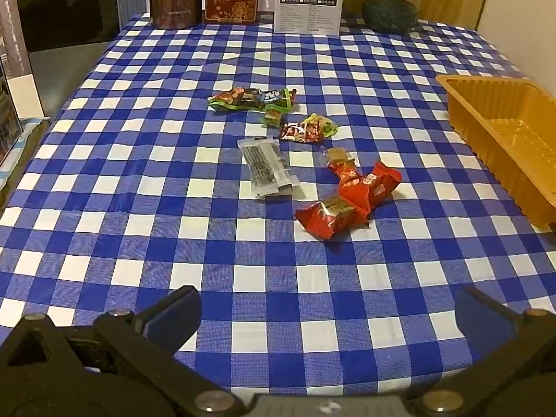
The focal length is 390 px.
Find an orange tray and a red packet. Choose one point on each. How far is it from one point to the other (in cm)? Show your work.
Orange tray: at (549, 162), depth ≈ 50.6 cm
Red packet: at (329, 216), depth ≈ 34.2 cm
Gap in the image plane ≈ 33.1 cm
Depth gap = 50.6 - 34.2 = 16.4 cm
Distance = √(gap in the image plane² + depth gap²) = √(33.1² + 16.4²) = 36.9 cm
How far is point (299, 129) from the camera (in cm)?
47.3
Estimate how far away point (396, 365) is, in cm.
27.5
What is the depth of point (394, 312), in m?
0.309
